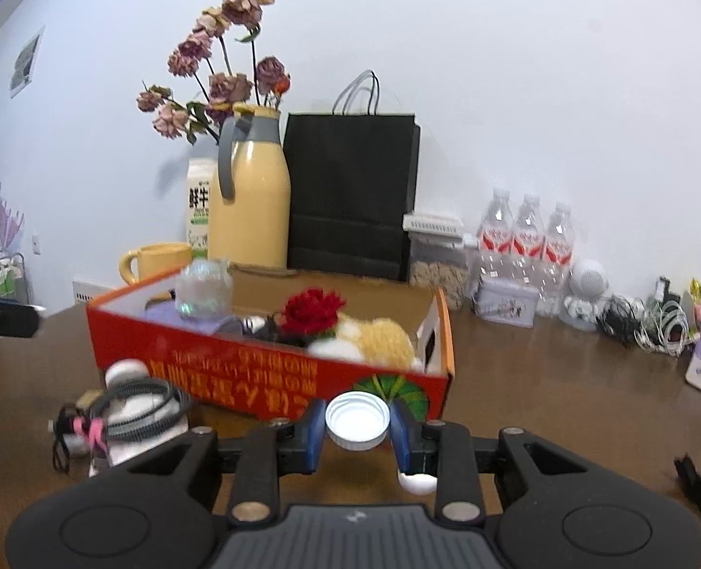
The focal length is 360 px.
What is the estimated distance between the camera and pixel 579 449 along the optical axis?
243 millimetres

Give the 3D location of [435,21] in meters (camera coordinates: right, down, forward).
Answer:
(0.173, -0.570, 0.597)

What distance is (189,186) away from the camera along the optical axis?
63.4cm

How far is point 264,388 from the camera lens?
0.25 metres

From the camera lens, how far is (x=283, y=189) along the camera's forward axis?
56.2 cm

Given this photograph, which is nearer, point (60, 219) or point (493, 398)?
point (493, 398)

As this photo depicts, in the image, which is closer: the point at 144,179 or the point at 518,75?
the point at 518,75

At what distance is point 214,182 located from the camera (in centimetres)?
54.3

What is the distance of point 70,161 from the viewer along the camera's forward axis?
3.256 ft

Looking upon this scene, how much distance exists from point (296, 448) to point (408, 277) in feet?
1.86

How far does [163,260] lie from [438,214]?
51.5cm

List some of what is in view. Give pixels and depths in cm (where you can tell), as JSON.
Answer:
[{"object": "smaller white bottle cap", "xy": [357, 419], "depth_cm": 12.2}, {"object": "pink tie", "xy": [94, 432]}, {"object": "loose white cap", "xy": [416, 482], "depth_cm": 20.2}]

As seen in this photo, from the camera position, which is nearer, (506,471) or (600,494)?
(600,494)

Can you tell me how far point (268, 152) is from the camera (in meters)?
0.54

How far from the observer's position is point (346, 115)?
1.990 ft

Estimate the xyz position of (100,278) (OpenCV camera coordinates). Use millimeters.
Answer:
(-881, -47, 1043)

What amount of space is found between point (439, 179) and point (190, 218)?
0.50 m

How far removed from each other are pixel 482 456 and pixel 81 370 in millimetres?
383
